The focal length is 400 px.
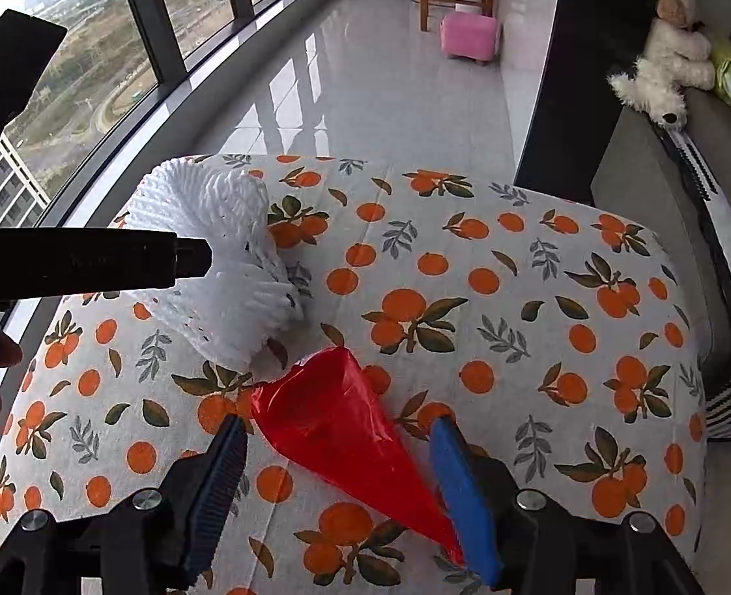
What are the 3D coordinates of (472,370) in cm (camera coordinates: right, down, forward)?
(6.2, 4.1, 22.3)

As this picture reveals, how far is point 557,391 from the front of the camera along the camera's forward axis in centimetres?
21.3

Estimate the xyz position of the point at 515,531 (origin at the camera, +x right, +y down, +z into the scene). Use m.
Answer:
(0.032, 0.048, 0.070)

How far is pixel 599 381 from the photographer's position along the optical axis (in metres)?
0.21

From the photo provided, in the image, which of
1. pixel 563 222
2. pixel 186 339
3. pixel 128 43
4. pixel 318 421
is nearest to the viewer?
pixel 318 421

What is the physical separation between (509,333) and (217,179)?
211 mm

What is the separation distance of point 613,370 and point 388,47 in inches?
85.69

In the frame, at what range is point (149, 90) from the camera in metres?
1.35

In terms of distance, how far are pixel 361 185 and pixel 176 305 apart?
0.17m

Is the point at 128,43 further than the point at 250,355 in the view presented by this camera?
Yes

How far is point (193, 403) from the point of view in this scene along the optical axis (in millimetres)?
216

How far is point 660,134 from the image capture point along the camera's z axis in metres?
0.73

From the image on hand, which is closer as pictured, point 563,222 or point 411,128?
point 563,222

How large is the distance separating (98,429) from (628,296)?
0.38 meters

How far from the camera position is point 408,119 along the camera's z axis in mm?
1461

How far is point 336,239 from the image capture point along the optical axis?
0.28 m

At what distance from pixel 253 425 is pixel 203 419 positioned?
0.03 meters

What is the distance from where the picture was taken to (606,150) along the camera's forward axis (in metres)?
0.98

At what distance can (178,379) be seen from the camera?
0.735 feet

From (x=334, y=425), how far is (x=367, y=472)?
30mm

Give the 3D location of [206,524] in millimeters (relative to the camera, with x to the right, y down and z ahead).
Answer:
(-35, 51, 75)

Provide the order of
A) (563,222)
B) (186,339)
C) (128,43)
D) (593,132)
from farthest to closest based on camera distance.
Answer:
(128,43) → (593,132) → (563,222) → (186,339)

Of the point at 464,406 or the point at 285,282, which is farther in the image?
the point at 285,282
